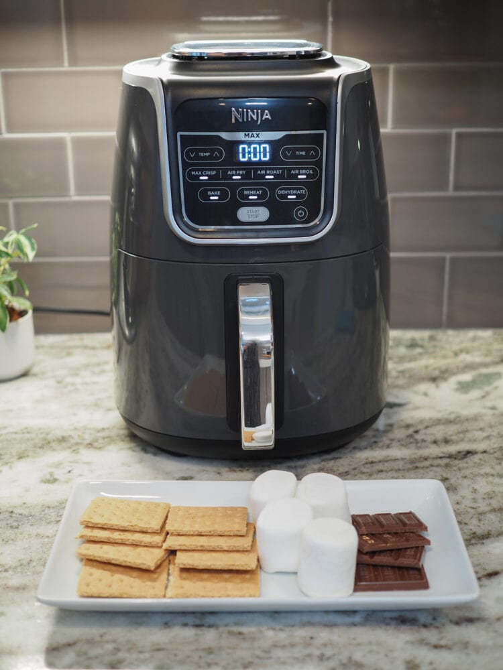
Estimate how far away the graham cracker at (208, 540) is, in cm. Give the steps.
Opposite edges: (165, 540), (254, 537)
True size: about 6.8 cm
Size in the image = sqrt((254 - 165)^2 + (540 - 537)^2) = 89 px
Focal length: about 800 px
Distance from the camera = focal length * true size / size in the image = 800 * 6.8 / 89 = 61.1 cm
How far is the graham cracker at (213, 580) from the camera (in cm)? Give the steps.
Opposite edges: (168, 577), (260, 587)
True size: about 6.7 cm
Size in the image = sqrt((260 - 168)^2 + (587 - 577)^2) = 93 px
Distance from the camera = focal length * true size / size in the image = 800 * 6.7 / 93 = 57.6 cm
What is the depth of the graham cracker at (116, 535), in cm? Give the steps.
Opposite edges: (77, 535), (165, 539)
True size: about 6.8 cm
Size in the image = sqrt((165 - 77)^2 + (539 - 535)^2) = 88 px
Distance from the camera = focal length * true size / size in the image = 800 * 6.8 / 88 = 61.8 cm
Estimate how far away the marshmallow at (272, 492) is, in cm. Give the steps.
Opposite edges: (248, 510), (296, 477)
True size: about 4.7 cm
Size in the image = sqrt((296 - 248)^2 + (510 - 477)^2) = 58 px
Distance from the camera = focal length * true size / size in the image = 800 * 4.7 / 58 = 64.8 cm
